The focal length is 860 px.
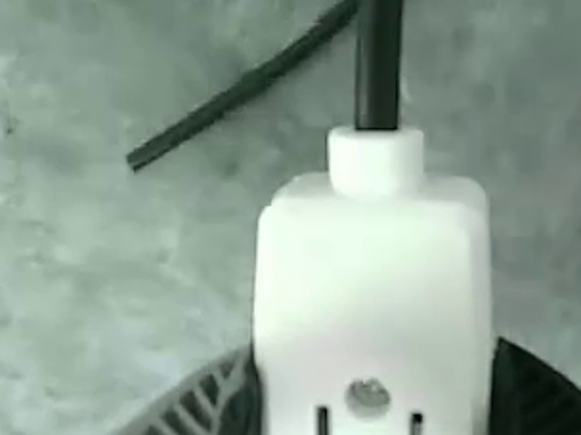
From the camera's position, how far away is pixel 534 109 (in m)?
0.141

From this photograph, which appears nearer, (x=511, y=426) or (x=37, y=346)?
(x=511, y=426)

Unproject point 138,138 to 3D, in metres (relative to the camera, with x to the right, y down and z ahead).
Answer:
(-0.026, -0.014, 0.153)

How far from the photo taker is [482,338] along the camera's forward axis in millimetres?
111

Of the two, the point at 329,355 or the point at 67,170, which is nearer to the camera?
the point at 329,355

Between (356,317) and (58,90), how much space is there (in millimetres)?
71

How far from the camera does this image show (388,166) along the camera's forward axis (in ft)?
0.362

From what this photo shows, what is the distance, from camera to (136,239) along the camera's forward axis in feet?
0.523

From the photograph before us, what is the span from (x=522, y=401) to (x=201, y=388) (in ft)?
0.137

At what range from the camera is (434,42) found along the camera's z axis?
140mm

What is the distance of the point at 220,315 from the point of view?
16.2cm

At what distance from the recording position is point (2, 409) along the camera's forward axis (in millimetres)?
175

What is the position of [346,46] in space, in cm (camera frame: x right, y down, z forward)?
(0.9, -2.8, 14.2)

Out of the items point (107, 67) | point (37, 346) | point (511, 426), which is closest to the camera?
point (511, 426)

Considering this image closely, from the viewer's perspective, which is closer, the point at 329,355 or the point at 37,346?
the point at 329,355

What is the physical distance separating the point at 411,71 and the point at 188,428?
0.069 m

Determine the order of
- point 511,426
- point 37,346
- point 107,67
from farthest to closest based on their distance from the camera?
1. point 37,346
2. point 107,67
3. point 511,426

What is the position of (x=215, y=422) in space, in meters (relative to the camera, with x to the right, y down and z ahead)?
(-0.009, 0.025, 0.106)

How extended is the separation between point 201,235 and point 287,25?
41 millimetres

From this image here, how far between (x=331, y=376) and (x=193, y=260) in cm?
5.2

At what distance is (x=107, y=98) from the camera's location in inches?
5.96

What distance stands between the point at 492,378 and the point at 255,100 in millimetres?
62

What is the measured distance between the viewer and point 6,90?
154 millimetres
